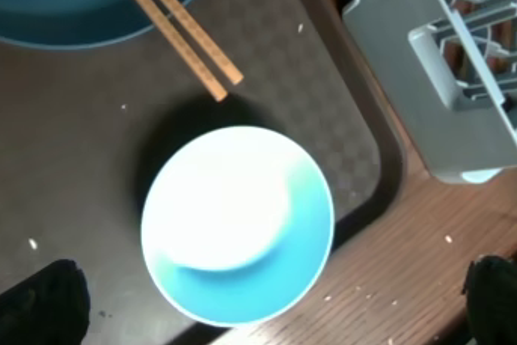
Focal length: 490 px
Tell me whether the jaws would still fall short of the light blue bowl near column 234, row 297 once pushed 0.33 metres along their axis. no
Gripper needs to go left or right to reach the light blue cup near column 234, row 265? left
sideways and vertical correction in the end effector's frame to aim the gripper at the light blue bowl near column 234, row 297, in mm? 25 millimetres to the left, then 178 millimetres down
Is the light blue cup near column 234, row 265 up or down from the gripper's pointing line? down
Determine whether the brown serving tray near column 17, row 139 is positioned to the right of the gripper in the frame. no
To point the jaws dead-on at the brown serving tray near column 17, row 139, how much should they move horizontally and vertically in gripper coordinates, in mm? 159 millimetres to the left, then 77 millimetres down
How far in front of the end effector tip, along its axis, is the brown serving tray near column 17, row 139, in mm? 194 millimetres
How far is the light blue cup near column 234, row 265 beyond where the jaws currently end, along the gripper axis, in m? 0.188 metres
